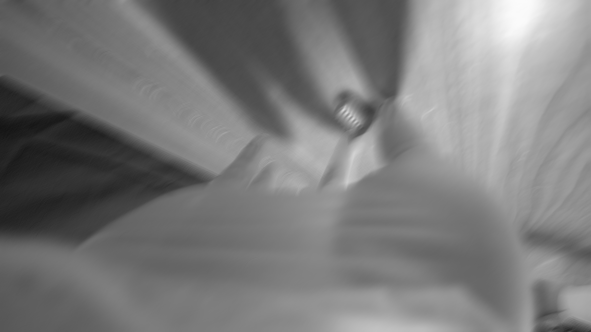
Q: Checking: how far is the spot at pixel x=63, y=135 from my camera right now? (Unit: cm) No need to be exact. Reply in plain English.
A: The distance between the lens and the spot at pixel x=63, y=135 is 32 cm.
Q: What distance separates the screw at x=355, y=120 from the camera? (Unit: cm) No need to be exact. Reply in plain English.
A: The estimated depth of the screw at x=355, y=120 from the camera is 14 cm.
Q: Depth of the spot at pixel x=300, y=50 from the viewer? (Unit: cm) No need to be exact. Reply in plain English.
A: From where the picture was taken, the spot at pixel x=300, y=50 is about 12 cm away.
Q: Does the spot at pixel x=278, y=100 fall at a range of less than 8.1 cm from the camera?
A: No.
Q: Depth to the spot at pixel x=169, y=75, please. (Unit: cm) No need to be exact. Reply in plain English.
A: From where the picture was taken, the spot at pixel x=169, y=75 is about 17 cm away.
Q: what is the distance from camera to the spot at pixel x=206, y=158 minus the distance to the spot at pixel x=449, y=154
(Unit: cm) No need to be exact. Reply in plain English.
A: The front-to-back separation from the spot at pixel x=449, y=154 back to the spot at pixel x=206, y=158 is 20 cm.
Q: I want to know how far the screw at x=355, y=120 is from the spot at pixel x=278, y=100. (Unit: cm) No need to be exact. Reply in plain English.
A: The distance from the screw at x=355, y=120 to the spot at pixel x=278, y=100 is 6 cm.
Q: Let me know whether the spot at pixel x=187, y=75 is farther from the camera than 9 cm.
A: Yes.
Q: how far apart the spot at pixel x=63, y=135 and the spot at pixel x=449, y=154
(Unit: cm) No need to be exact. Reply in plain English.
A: The spot at pixel x=63, y=135 and the spot at pixel x=449, y=154 are 52 cm apart.
